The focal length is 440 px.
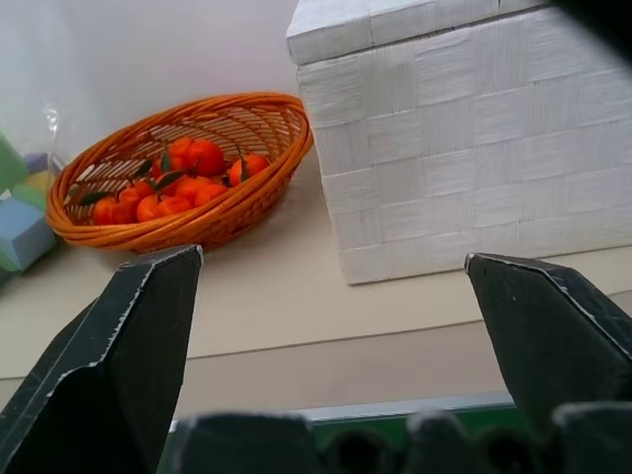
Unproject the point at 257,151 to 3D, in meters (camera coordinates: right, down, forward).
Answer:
(-0.063, -0.092, 0.472)

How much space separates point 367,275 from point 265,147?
22.3cm

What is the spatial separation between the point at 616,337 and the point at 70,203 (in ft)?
1.52

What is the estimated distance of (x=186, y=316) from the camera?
0.287 feet

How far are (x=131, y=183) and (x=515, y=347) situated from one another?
44.1 cm

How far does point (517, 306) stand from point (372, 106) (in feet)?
0.56

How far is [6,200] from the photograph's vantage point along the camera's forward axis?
15.88 inches

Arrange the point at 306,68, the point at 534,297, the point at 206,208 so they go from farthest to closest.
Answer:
the point at 206,208 → the point at 306,68 → the point at 534,297

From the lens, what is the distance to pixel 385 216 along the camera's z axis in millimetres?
269

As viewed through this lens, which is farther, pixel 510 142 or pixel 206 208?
pixel 206 208

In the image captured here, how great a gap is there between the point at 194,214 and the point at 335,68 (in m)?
0.15

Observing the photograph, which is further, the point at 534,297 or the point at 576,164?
the point at 576,164

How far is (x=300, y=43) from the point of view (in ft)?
0.72

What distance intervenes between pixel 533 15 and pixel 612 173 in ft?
0.33

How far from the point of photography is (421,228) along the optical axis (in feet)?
0.90

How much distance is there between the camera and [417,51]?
0.22 metres

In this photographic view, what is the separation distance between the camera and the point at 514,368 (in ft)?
0.28

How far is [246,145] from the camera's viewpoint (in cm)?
48.2

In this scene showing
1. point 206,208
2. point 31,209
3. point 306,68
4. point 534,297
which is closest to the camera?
point 534,297

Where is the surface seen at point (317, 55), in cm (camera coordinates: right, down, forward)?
(0.1, -9.1, 22.0)

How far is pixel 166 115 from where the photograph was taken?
0.47m

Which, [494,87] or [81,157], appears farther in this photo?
[81,157]

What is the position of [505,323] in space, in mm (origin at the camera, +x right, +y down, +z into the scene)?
(38, 17, 88)
